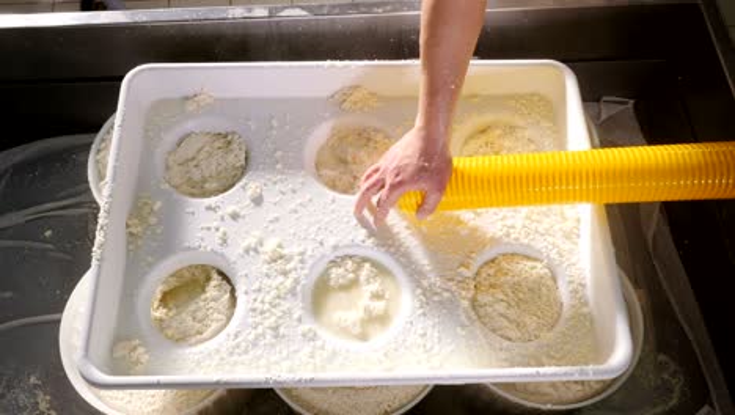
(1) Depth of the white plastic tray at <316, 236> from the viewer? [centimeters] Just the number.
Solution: 152.9
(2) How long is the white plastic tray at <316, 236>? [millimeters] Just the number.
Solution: 770
